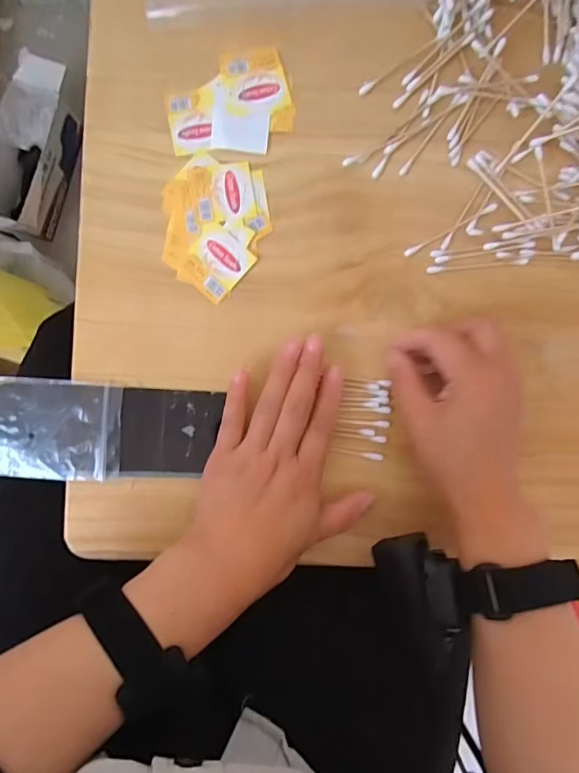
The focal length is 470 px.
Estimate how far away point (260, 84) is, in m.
0.325
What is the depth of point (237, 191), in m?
0.322
